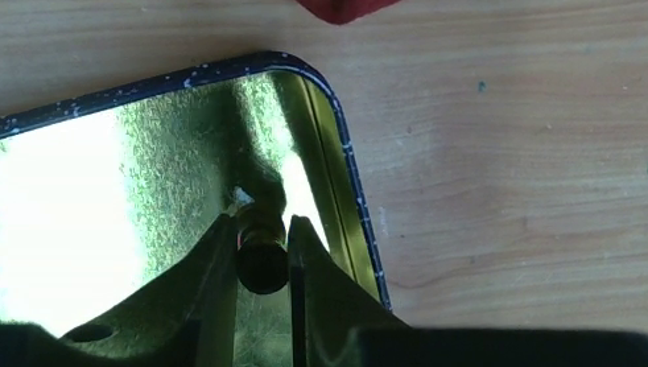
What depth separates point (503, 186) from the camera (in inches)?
7.30

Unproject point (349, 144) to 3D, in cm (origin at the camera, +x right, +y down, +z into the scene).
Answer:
(0.7, -1.2, 16.8)

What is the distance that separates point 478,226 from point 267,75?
8.4 cm

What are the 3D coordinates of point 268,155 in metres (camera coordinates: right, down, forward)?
(-0.016, -0.008, 0.166)

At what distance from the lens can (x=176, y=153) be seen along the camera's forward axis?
0.529 ft

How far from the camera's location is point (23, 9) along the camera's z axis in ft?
0.486

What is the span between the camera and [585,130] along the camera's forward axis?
0.185 metres

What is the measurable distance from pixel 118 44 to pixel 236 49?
0.033m

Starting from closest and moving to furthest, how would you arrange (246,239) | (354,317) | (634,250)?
(354,317)
(246,239)
(634,250)

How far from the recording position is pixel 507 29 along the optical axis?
0.566 feet

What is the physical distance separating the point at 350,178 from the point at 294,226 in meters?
0.040

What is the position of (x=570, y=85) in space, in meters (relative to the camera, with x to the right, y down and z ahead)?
(0.077, -0.031, 0.181)

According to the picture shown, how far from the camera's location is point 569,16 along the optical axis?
0.175 m

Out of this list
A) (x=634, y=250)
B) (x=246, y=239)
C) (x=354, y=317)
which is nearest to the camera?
(x=354, y=317)

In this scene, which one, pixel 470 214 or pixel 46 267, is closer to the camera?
pixel 46 267

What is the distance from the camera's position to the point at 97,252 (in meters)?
0.165

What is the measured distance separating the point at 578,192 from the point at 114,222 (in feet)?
0.483

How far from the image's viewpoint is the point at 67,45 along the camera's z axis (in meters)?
0.152

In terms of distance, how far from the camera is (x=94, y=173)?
0.159m

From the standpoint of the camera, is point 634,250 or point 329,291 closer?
point 329,291

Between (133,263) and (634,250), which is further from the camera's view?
(634,250)
